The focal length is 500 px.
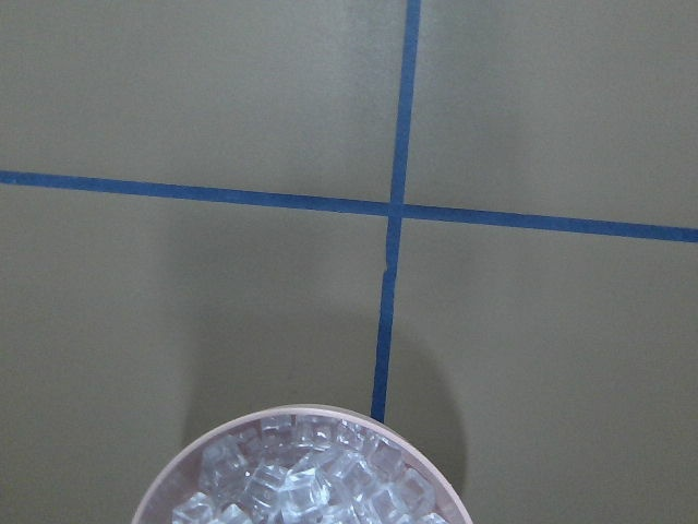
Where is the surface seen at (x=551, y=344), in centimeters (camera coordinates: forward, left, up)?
(36.3, -14.5, -6.1)

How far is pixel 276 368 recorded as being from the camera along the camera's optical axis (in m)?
0.37

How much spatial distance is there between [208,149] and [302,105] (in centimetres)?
7.7

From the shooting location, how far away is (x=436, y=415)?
0.36m

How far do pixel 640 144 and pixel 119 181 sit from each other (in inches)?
15.13

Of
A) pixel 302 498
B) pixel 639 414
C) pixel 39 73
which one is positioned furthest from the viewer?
pixel 39 73

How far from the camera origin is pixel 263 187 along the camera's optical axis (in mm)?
375

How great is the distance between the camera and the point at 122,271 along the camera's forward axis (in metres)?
0.38

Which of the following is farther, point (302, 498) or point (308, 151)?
point (308, 151)

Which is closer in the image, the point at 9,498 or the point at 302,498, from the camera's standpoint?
the point at 302,498

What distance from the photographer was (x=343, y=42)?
375mm

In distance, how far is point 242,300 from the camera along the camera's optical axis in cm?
37.3

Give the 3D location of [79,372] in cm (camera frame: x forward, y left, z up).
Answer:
(37.7, 20.3, -8.4)

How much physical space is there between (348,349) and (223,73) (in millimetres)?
226

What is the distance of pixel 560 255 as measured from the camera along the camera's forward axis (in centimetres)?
36.4

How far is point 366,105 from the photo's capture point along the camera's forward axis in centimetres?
37.3

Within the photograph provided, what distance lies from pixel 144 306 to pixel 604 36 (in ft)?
1.29

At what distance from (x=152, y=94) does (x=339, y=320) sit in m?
0.22

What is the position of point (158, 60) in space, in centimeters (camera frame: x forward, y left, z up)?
(38.0, 14.5, 15.1)

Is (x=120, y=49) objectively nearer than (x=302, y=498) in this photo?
No

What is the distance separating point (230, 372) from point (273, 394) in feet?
0.12

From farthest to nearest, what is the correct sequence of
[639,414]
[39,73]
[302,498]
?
[39,73]
[639,414]
[302,498]

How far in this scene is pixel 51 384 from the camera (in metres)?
0.38
